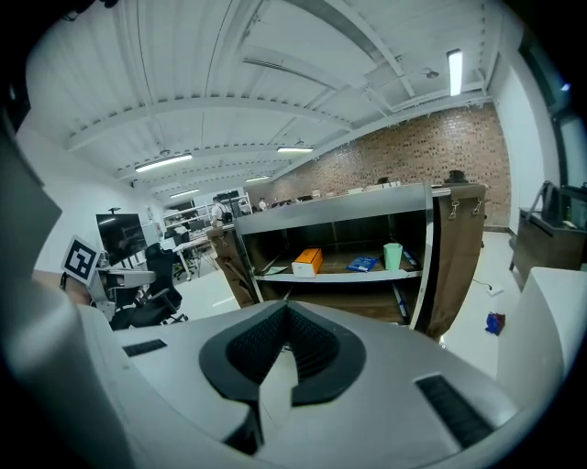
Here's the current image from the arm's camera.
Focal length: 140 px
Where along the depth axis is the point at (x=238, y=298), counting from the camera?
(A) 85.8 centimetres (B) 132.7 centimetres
(A)
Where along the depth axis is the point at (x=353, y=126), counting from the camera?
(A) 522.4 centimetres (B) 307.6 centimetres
(B)
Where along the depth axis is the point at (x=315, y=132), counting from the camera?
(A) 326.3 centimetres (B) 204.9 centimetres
(A)
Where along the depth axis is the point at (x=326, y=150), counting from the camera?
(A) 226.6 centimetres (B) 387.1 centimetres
(B)
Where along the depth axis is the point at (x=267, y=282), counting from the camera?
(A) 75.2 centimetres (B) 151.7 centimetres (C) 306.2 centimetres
(A)
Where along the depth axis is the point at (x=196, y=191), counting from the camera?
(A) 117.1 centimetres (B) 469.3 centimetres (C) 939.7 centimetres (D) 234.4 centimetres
(B)
